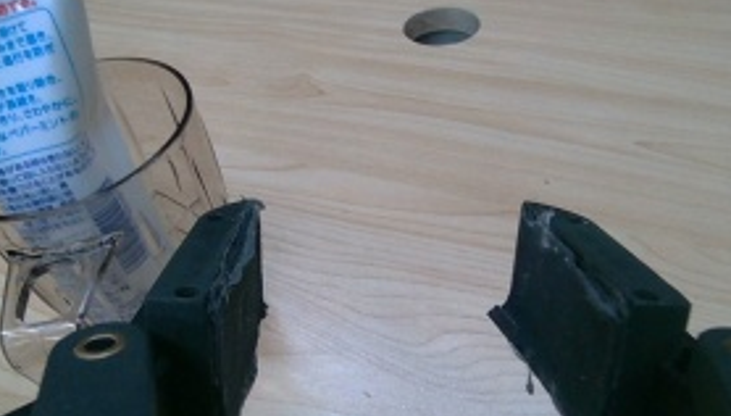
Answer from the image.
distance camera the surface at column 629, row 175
26.9 cm
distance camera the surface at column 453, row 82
33.6 cm
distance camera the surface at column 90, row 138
15.2 cm
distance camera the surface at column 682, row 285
22.5 cm
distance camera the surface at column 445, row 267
24.3 cm
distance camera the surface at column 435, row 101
32.6 cm
